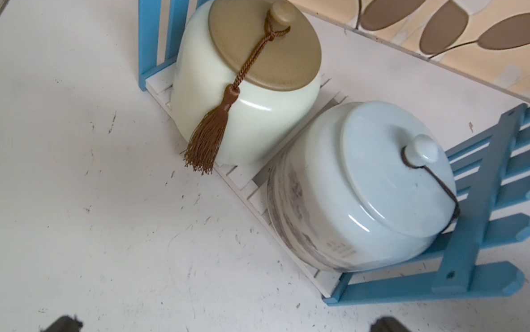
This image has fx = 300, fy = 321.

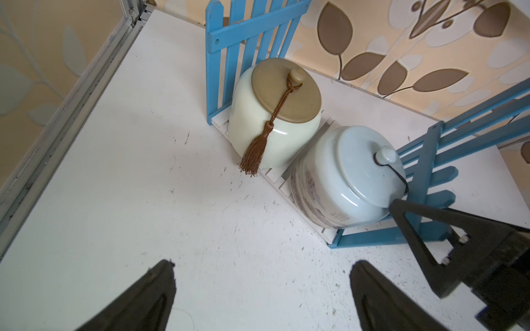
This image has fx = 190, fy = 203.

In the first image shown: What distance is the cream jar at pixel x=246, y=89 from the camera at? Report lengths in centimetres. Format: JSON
{"answer_cm": 22.5}
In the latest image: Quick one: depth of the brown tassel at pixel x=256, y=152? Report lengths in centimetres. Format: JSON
{"answer_cm": 24.3}
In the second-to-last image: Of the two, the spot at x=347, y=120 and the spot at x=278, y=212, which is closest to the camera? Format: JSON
{"answer": "spot at x=347, y=120"}
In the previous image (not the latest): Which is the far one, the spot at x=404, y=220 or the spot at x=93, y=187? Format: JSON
{"answer": "spot at x=93, y=187"}
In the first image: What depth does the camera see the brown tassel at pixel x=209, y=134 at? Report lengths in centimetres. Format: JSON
{"answer_cm": 24.9}
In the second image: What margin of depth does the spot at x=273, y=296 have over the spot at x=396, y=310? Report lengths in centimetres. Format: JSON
{"answer_cm": 18.8}
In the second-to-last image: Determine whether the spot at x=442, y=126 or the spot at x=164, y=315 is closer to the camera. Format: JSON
{"answer": "spot at x=164, y=315"}
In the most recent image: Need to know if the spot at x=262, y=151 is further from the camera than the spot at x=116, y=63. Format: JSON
{"answer": false}
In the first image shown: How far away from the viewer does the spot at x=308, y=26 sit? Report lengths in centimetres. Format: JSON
{"answer_cm": 25.5}
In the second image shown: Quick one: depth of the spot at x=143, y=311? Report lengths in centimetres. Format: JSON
{"answer_cm": 7.2}
